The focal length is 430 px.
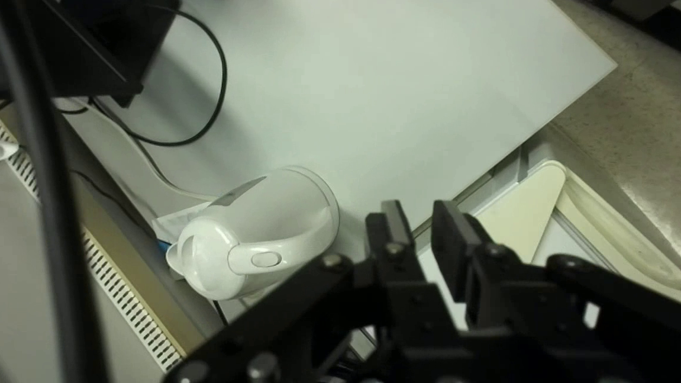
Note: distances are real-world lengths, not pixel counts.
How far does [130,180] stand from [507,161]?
76.6cm

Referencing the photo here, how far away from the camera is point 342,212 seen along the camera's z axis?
0.734 metres

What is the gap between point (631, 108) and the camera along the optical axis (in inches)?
46.23

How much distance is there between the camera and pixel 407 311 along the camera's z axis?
0.311 ft

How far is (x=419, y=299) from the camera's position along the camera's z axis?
0.324 ft

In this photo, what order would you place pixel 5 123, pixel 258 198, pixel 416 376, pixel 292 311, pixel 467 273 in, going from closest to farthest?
pixel 416 376 → pixel 292 311 → pixel 467 273 → pixel 258 198 → pixel 5 123

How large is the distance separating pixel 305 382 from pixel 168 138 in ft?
2.763

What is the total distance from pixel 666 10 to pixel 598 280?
51.38 inches

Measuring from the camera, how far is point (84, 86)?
54.0 centimetres

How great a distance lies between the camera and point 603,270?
122mm

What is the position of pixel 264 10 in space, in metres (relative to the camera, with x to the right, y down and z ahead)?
(-0.125, -0.299, 0.712)

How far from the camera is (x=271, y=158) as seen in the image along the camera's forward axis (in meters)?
0.771

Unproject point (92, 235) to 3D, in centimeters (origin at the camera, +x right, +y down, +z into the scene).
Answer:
(-45.1, 8.1, 79.0)

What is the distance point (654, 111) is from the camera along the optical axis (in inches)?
45.51

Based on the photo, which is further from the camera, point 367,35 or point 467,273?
point 367,35

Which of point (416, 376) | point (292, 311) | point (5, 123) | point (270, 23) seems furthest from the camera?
point (5, 123)

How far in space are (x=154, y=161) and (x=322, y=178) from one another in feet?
1.266

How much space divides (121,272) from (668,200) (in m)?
1.355

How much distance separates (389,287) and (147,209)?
0.940 m

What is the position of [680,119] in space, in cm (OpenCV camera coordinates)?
(89.1, -19.0, 113.9)

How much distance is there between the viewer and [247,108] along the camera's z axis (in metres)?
0.769

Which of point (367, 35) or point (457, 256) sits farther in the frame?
point (367, 35)

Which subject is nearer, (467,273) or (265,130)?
(467,273)
